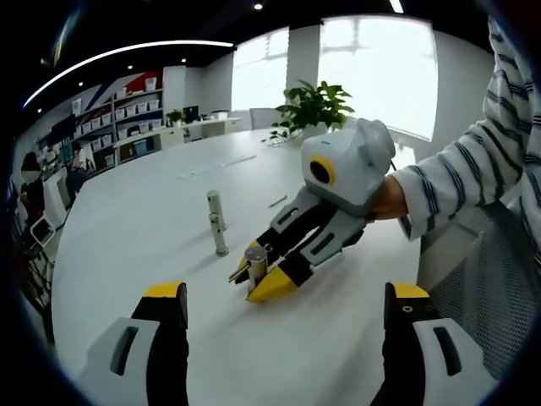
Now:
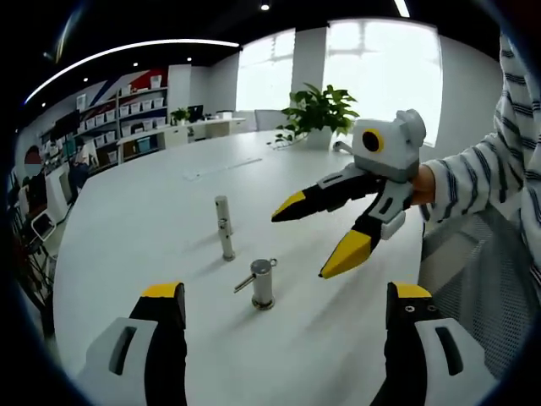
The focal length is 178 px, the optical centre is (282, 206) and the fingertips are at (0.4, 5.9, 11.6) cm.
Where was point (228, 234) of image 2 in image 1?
[221, 229]
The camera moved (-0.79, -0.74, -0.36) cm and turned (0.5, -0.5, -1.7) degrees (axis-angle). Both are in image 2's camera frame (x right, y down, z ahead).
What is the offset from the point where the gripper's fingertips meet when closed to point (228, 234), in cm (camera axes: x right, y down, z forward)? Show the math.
Same point in image 1: (221, 229)
Lens distortion: small
With the camera's turn undone = (221, 229) rotated by (-0.5, 0.5, 1.7) degrees = (222, 229)
Disparity in x = 222 − 228 = -6 px, too small to triangulate
Estimated depth ≈ 21.6 cm
Right of the camera ≈ -6.7 cm
Down from the camera ≈ 3.6 cm
Offset = (right, down, depth) − fingertips = (-6.7, 3.6, 21.6) − (0.4, 5.9, 11.6) = (-7.1, -2.3, 10.0) cm
Is that point where the fingertips would close? no
